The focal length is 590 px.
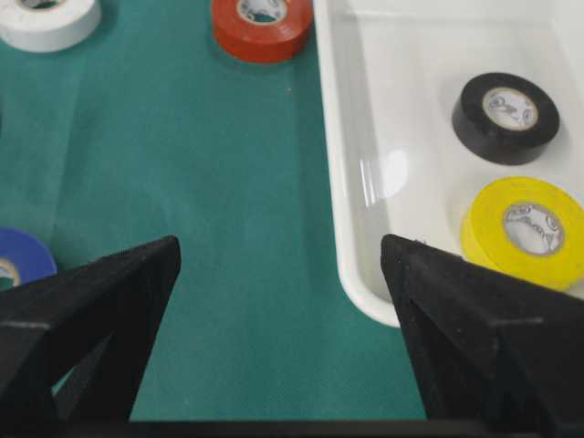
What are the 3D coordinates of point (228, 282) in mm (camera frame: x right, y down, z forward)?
(-33, 30, 328)

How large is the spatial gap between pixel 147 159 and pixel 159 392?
14.6 centimetres

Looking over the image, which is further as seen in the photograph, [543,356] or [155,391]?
[155,391]

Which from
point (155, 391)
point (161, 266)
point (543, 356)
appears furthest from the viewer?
point (155, 391)

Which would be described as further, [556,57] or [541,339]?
[556,57]

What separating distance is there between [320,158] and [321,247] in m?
0.065

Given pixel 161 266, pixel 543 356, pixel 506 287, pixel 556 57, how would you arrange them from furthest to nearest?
pixel 556 57 > pixel 161 266 > pixel 506 287 > pixel 543 356

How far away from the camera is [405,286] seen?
0.133 metres

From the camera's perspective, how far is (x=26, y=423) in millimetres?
83

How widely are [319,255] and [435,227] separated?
0.239 feet

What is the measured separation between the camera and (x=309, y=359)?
0.309m

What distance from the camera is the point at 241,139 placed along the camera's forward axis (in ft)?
1.246

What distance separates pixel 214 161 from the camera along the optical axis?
369 millimetres

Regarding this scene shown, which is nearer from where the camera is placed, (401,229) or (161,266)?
(161,266)

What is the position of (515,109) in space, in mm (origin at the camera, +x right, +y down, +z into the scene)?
(150, -79, 392)

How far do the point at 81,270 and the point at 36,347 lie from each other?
3.5 centimetres

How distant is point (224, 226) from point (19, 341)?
26.3 centimetres

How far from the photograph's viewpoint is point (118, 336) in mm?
128

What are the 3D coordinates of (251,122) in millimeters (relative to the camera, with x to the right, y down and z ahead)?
(-24, -69, 387)

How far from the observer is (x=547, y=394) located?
0.077 metres

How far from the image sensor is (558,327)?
0.086m

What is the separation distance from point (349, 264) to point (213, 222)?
92 mm

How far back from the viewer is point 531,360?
3.10 inches
